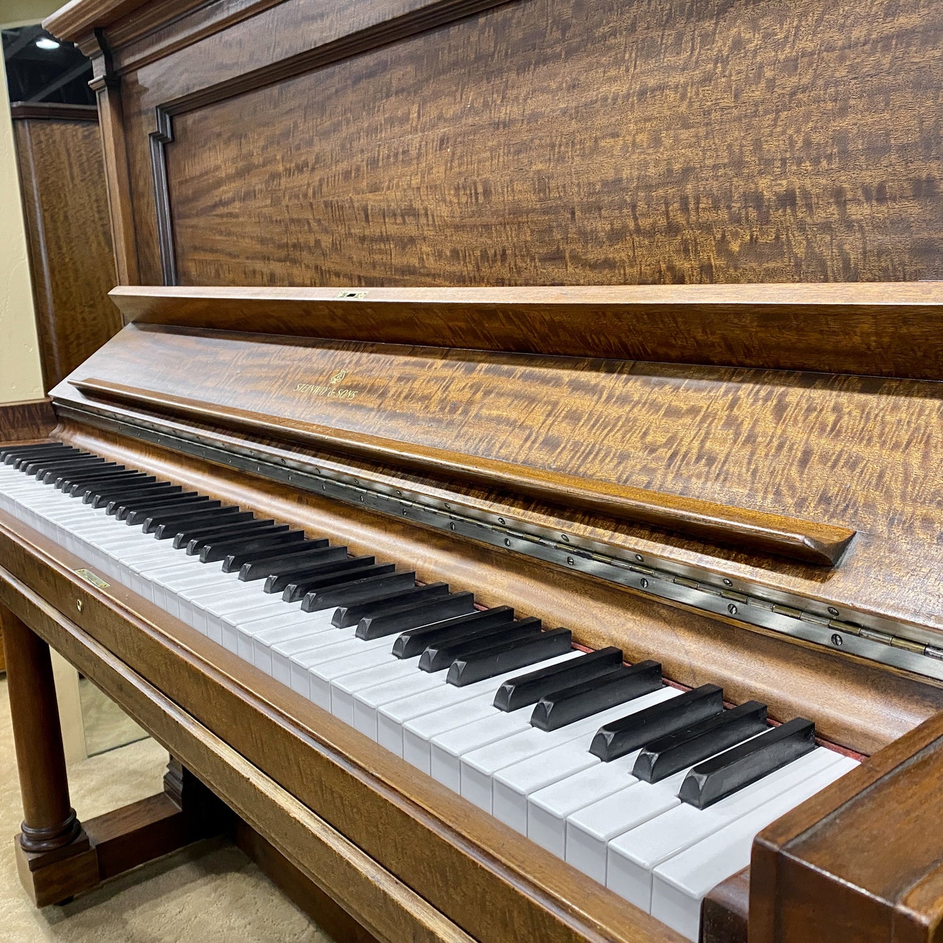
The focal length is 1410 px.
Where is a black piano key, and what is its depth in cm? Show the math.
Pixel: (747, 763)
Edges: (679, 798), (815, 727)
Size in pixels = sqrt((815 - 679)^2 + (798 - 727)^2) = 153 px
True size: about 7.7 cm
Depth = focal length * true size / size in pixels = 1410 * 7.7 / 153 = 71.0 cm
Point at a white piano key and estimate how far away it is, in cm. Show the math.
Pixel: (697, 826)
Edges: (606, 879), (833, 750)
Size in pixels = sqrt((833 - 606)^2 + (879 - 750)^2) = 261 px
True size: about 12.2 cm
Depth = focal length * true size / size in pixels = 1410 * 12.2 / 261 = 65.9 cm
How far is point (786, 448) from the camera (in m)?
0.841
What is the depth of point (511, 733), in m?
0.755
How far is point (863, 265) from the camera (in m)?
0.859
